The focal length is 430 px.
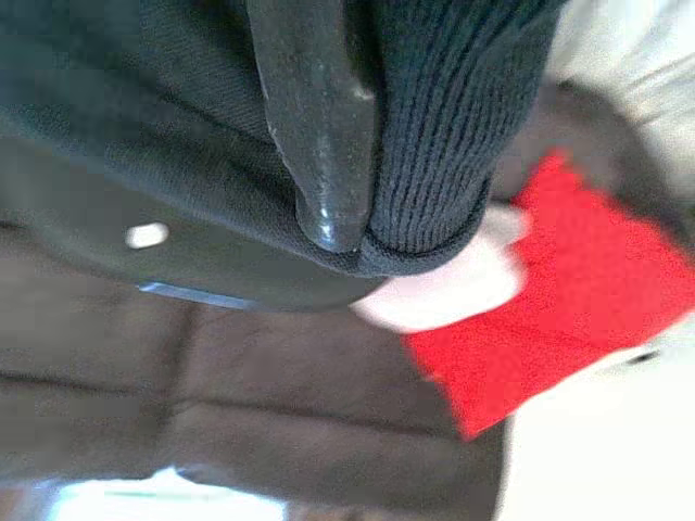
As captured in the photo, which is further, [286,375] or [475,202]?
[286,375]

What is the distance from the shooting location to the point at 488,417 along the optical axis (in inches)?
35.63

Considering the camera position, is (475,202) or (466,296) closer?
(475,202)

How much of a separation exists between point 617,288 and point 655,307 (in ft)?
0.21

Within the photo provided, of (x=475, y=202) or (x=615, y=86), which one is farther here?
(x=615, y=86)

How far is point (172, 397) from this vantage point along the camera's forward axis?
922 millimetres

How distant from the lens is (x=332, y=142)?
0.06 meters

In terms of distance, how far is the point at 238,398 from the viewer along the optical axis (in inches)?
35.97

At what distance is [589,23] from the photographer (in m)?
0.89

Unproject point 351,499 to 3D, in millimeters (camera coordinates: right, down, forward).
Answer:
(8, 529, 962)

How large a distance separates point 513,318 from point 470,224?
31.25 inches

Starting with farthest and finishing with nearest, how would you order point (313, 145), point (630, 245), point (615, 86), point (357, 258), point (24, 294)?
point (615, 86) > point (24, 294) > point (630, 245) > point (357, 258) > point (313, 145)

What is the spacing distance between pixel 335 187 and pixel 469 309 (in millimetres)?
677

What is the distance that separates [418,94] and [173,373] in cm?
98.0

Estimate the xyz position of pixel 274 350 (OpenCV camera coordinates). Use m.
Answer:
(-0.158, 0.182, 0.925)

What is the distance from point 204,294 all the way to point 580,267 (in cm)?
59.1

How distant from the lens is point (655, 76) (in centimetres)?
97.9

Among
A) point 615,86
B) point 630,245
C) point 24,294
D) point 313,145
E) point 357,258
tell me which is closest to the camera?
point 313,145

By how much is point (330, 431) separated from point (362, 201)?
93.9cm

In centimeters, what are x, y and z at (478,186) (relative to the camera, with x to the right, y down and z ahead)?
(2.0, -1.2, 6.7)

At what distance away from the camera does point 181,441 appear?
0.89m

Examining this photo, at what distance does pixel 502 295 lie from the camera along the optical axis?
27.79 inches

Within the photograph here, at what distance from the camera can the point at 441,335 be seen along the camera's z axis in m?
0.90
